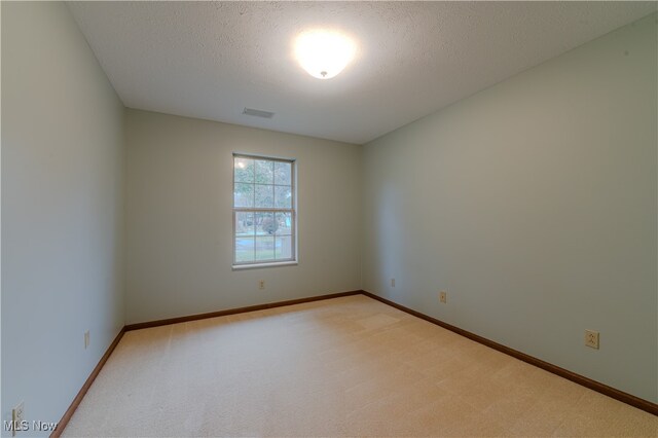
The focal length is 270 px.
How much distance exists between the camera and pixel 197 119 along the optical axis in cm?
325

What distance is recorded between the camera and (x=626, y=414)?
1620mm

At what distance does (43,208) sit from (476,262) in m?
3.25

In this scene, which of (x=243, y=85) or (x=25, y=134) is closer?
(x=25, y=134)

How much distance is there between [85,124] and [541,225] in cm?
352

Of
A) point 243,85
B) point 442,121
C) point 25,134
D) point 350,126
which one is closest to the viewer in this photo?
point 25,134

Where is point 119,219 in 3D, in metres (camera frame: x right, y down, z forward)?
(-2.13, 0.01, 2.71)

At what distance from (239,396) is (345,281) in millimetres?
2640

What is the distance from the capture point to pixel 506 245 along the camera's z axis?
2.42m

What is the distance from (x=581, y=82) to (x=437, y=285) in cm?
218

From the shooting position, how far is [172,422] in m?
1.57

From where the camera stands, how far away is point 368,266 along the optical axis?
426 cm

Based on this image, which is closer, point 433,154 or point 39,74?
point 39,74

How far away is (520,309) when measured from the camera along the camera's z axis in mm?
2314

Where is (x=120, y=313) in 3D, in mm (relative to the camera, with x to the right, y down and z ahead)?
(-2145, 969, 2744)

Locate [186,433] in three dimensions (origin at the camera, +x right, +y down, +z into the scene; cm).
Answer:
(-80, 120, 149)

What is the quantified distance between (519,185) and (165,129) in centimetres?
373

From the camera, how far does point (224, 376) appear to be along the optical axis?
2027 mm

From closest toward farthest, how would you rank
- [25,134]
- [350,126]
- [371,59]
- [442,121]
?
[25,134]
[371,59]
[442,121]
[350,126]

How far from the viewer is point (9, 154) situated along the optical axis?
3.59 feet

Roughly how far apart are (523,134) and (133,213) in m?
3.94

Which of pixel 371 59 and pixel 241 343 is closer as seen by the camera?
pixel 371 59

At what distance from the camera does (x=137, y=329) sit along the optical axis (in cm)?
290
